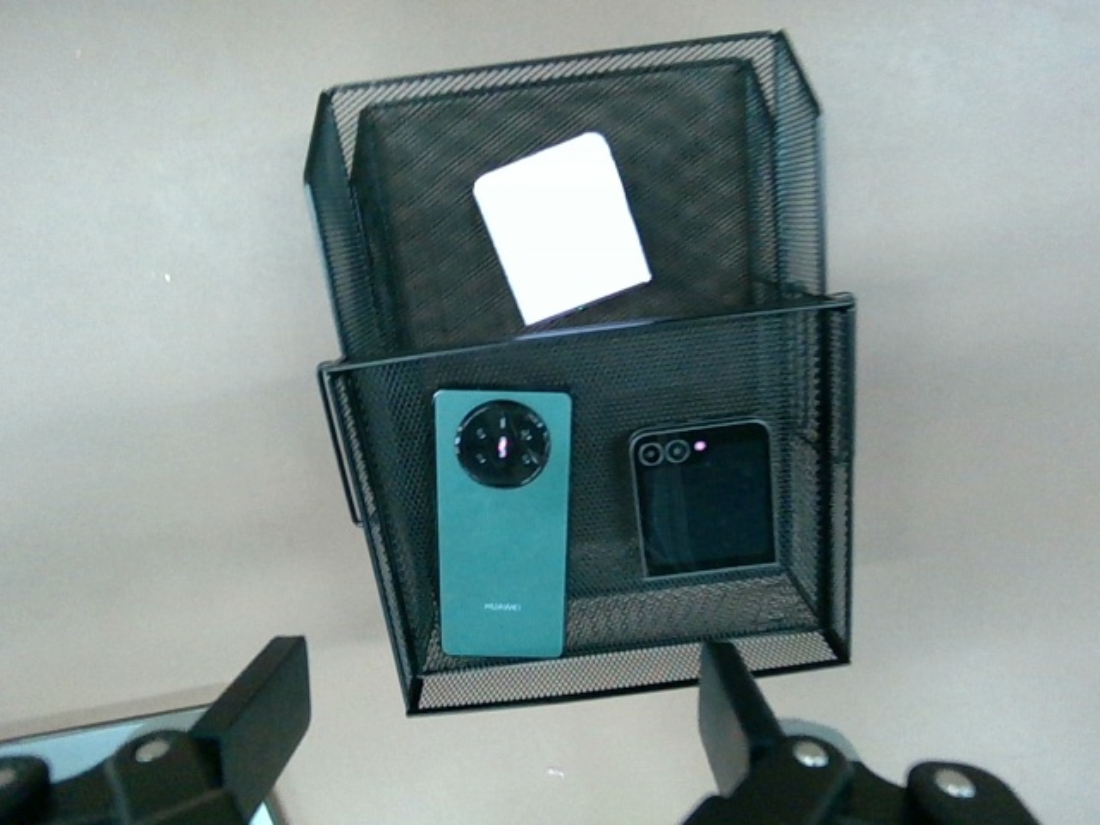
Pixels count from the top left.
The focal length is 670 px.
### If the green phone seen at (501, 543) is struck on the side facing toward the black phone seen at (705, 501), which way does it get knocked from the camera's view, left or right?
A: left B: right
A: left

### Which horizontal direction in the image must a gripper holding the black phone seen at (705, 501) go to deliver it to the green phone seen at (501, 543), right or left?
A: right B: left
B: left

